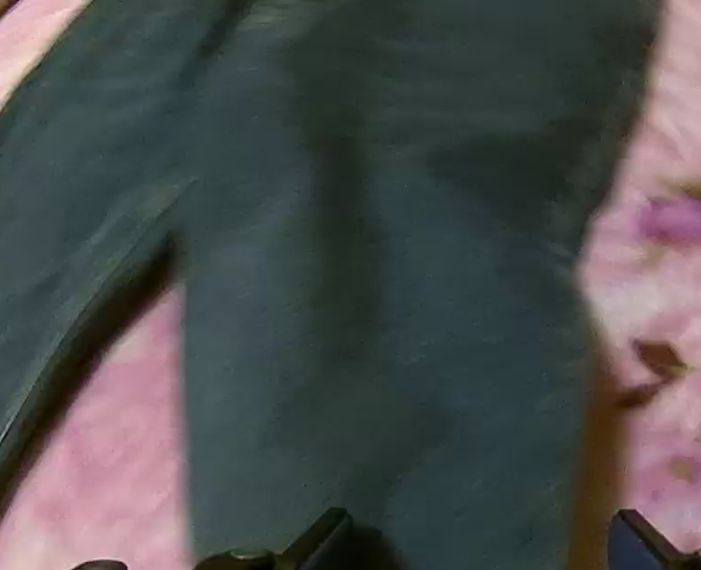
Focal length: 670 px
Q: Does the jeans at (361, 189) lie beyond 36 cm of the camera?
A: No.
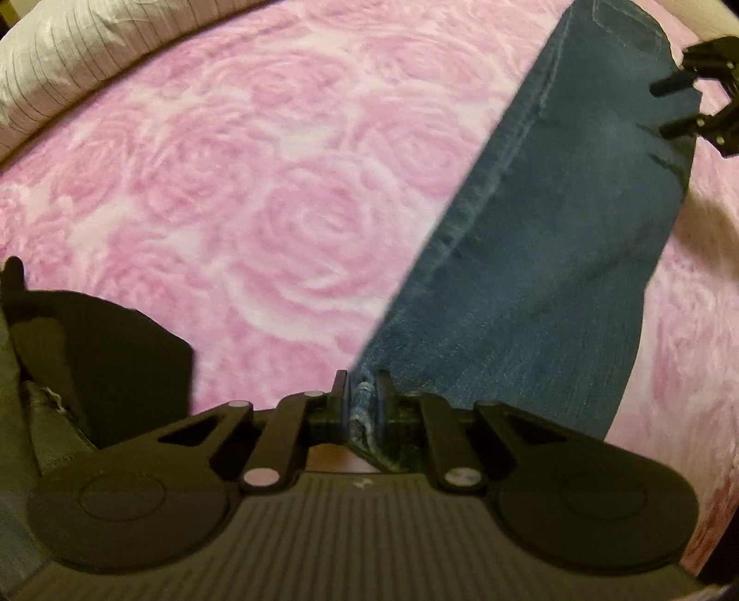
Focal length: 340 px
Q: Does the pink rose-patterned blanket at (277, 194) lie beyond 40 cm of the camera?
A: No.
